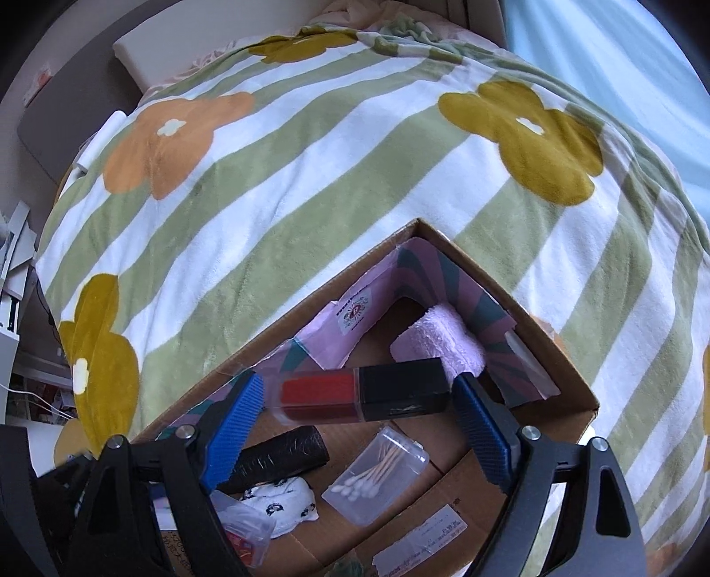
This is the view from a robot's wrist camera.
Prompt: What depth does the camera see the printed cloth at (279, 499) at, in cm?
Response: 15

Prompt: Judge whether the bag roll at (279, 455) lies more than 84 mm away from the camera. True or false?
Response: true

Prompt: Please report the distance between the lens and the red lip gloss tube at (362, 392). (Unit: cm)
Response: 11

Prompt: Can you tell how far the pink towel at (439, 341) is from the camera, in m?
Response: 0.15

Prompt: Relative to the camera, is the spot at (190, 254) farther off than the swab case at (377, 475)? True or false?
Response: true

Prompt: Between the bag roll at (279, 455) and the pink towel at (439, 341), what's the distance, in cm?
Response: 14

